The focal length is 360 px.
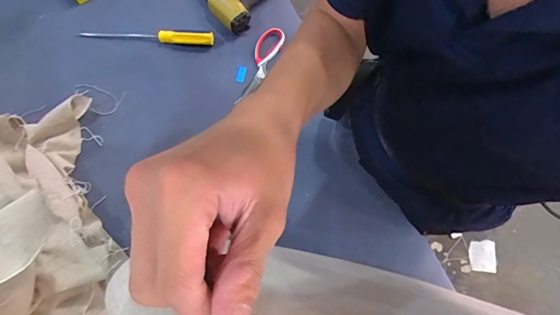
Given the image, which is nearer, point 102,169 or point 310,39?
point 310,39

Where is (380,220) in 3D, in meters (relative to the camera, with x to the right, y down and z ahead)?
(0.186, 0.116, 0.668)

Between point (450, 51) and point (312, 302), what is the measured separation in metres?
0.23

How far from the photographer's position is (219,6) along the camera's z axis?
2.480 ft

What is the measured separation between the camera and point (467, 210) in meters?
0.50

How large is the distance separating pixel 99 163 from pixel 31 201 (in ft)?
1.09

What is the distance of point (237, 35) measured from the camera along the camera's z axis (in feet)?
2.54

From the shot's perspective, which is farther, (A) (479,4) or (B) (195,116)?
(B) (195,116)

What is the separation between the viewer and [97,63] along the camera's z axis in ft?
2.57

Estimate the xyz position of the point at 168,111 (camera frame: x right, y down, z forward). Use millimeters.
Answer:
(-225, -92, 732)

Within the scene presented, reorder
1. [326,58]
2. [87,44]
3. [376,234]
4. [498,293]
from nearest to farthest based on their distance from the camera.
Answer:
1. [326,58]
2. [376,234]
3. [87,44]
4. [498,293]

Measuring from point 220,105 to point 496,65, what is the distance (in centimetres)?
54.7

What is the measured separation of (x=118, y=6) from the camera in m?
0.78

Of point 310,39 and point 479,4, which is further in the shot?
point 310,39

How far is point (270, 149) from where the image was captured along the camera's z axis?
0.19 m

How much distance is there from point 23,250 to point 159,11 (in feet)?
2.06

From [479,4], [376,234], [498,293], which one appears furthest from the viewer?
[498,293]

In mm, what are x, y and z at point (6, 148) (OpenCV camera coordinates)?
(-417, -13, 552)

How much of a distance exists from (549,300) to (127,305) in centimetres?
160.6

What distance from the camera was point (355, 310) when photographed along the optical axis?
0.27 meters

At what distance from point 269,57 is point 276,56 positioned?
0.057 feet

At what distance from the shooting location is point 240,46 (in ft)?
2.50

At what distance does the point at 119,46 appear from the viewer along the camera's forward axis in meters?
0.79
